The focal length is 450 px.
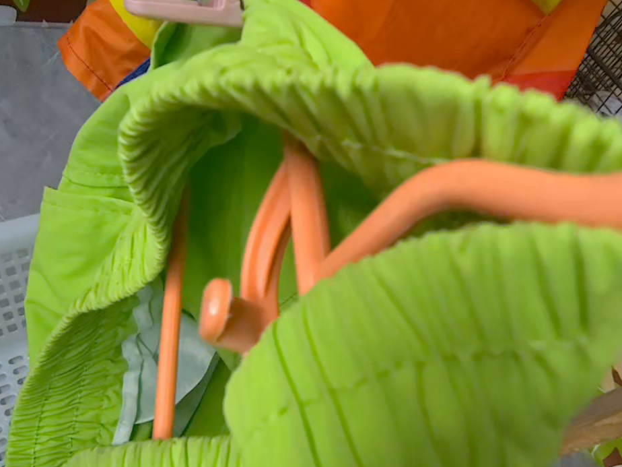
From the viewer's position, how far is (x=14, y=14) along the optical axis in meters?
0.652

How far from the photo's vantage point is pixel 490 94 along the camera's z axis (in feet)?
0.192

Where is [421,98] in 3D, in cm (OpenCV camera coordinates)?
(1.4, -1.6, 6.0)

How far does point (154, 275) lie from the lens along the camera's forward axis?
5.83 inches

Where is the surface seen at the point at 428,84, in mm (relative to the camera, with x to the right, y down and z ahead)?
(15, -17, 60)

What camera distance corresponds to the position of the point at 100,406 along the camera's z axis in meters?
0.186

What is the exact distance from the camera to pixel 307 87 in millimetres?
65

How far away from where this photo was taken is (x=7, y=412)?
0.353 m

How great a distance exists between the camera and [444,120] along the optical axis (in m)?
0.062

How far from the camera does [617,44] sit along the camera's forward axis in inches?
20.00

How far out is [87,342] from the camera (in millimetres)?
174

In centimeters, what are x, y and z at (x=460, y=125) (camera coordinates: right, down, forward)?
(2.0, -1.3, 6.1)
